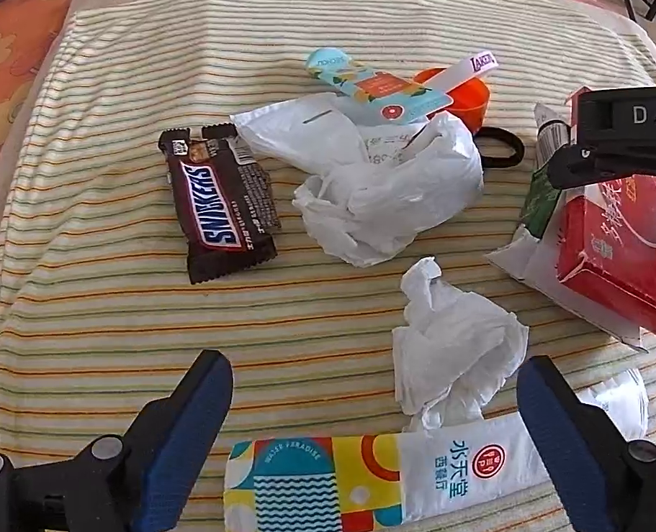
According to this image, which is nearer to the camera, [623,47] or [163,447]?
[163,447]

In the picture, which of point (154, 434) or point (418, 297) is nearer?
point (154, 434)

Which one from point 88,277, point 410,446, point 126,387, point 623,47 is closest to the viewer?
point 410,446

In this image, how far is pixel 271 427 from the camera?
0.169 m

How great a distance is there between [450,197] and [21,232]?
0.720ft

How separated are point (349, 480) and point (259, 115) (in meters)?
0.181

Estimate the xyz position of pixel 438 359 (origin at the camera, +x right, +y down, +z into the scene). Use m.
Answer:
(0.039, 0.034, 0.155)

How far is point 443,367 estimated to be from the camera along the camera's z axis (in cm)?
15.5

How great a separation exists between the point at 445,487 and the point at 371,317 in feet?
0.265

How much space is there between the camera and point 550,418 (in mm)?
90

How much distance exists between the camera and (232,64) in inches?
10.44

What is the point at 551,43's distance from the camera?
32.6 cm

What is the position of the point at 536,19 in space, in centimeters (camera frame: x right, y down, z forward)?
(19.7, -23.8, 34.5)

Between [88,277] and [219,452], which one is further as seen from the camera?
[88,277]

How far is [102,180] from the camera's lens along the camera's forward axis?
22.0 cm

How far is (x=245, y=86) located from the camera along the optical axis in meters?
0.257

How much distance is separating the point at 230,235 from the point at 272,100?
0.343 feet

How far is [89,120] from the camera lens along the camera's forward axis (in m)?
0.241

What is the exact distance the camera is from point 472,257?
0.214m

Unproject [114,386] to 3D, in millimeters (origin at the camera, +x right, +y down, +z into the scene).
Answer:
(-92, 52, 169)

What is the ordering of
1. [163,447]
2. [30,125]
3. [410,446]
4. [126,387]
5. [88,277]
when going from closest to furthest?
1. [163,447]
2. [410,446]
3. [126,387]
4. [88,277]
5. [30,125]

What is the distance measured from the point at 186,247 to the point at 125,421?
0.279ft

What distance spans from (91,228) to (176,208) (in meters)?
0.053
